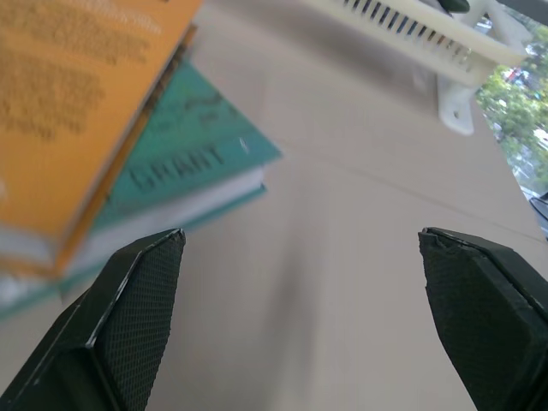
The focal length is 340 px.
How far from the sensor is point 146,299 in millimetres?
74

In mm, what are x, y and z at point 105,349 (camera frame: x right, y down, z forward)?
(-29, 25, 58)

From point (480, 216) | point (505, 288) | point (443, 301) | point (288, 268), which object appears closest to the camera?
point (505, 288)

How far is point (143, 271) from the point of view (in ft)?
0.24

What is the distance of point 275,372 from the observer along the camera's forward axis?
0.16 metres

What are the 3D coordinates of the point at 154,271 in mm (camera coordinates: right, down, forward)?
(-27, 15, 78)

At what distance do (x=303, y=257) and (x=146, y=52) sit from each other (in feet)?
0.47

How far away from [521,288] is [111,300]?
7.8 cm

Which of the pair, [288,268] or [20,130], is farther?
[288,268]

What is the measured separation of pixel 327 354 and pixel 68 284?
4.99 inches

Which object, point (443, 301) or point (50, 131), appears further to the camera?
point (50, 131)

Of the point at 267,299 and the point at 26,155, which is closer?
the point at 26,155

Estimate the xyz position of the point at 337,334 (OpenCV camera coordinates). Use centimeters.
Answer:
(3.6, 6.8, 18.1)

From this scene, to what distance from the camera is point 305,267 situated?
202mm

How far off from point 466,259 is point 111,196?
0.13 metres

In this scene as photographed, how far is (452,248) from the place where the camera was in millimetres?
83

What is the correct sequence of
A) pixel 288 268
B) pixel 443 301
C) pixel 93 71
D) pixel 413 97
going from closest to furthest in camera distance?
pixel 443 301 < pixel 93 71 < pixel 288 268 < pixel 413 97

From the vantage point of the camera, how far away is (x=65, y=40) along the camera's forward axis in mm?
157

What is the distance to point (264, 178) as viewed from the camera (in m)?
0.23

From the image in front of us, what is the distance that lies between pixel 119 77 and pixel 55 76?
0.086 ft

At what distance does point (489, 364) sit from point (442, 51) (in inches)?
13.91

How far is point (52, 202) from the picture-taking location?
10.8cm

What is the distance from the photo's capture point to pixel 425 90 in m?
0.47
